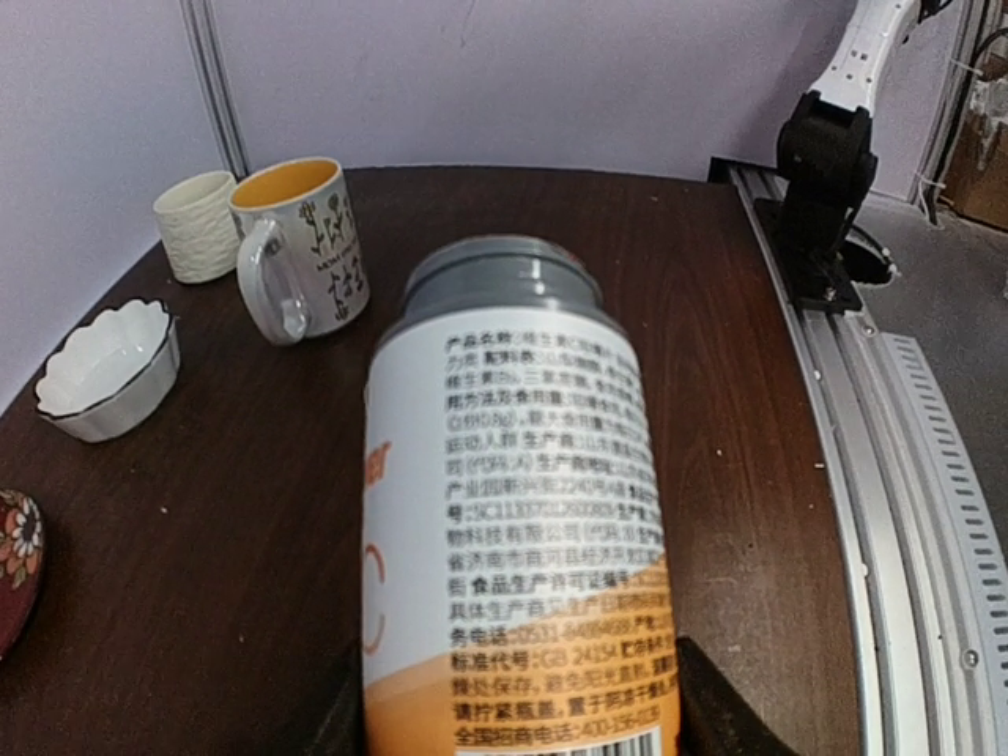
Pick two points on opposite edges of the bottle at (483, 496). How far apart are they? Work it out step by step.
True size ≈ 4.6 cm
Edge pixels: (364, 496), (657, 496)
Size in the image = 657 − 364 = 293 px
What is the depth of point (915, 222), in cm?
53.2
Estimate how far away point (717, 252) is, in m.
0.47
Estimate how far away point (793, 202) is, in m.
0.43
